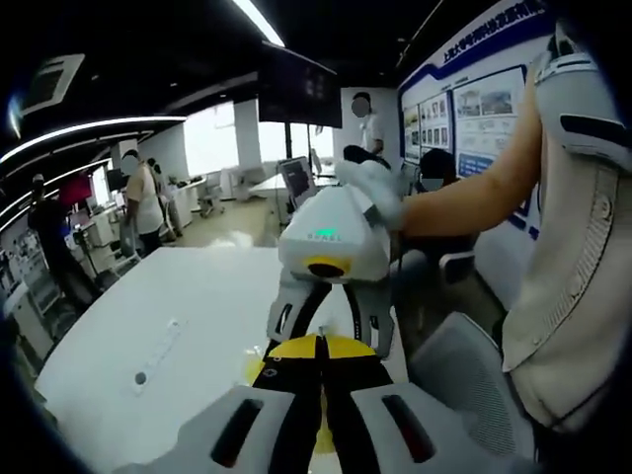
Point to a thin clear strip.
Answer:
(158, 354)

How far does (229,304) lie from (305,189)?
0.683 metres

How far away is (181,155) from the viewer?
4.579 m

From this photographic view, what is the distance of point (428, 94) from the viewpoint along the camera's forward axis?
7.233ft

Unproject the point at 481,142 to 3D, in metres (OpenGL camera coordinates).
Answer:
(1.477, 0.862, -1.337)

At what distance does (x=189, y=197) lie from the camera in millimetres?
3893

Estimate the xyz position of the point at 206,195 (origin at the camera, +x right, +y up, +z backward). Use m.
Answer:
(-2.558, 0.952, -4.187)

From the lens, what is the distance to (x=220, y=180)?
4.359 meters

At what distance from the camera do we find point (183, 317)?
0.496m

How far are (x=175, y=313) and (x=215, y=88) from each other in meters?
4.631

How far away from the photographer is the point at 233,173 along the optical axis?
180.28 inches

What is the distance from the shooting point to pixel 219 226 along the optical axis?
351.7cm

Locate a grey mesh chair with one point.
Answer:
(463,379)

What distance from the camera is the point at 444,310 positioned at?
145.4 centimetres

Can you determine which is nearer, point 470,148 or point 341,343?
point 341,343

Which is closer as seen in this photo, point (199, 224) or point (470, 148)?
point (470, 148)

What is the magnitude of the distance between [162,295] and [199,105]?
535.0 cm

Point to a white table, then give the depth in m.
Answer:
(177,305), 0.542 m

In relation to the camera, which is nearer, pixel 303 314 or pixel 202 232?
pixel 303 314

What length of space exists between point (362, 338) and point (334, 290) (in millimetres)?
459
